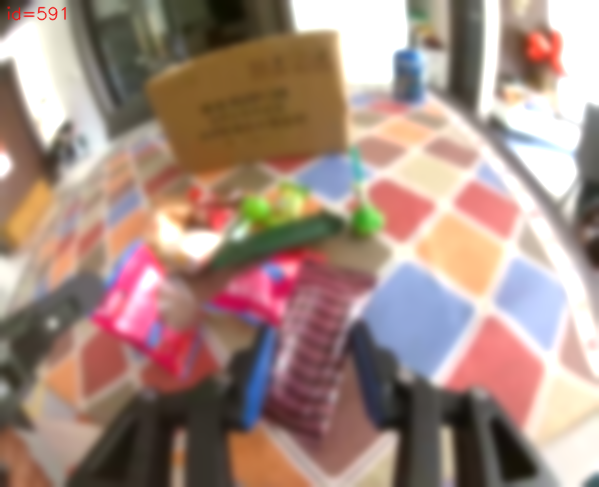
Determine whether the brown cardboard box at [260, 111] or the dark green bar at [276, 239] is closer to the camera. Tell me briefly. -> I'd say the dark green bar.
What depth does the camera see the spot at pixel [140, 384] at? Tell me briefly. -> Maybe 14.3 centimeters.
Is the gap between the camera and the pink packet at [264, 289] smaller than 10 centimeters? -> no
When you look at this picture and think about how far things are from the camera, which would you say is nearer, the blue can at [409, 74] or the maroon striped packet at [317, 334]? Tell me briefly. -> The maroon striped packet is closer.
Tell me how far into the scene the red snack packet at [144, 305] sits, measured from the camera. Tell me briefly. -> It's roughly 12.8 centimeters from the lens.
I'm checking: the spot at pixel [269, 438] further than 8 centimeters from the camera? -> yes
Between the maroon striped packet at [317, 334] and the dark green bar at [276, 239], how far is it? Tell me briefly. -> It's about 8.4 centimeters.
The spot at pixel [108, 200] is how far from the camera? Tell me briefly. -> It's 36.4 centimeters away.
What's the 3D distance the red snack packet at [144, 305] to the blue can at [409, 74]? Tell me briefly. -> The distance is about 50.7 centimeters.
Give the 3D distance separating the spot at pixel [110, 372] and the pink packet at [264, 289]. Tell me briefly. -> Around 16.3 centimeters.
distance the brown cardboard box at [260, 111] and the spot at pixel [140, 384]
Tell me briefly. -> That's roughly 28.2 centimeters.
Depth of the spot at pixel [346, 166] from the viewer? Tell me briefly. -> Roughly 27.2 centimeters.
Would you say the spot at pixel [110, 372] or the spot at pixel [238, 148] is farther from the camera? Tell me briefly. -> The farther one is the spot at pixel [238, 148].
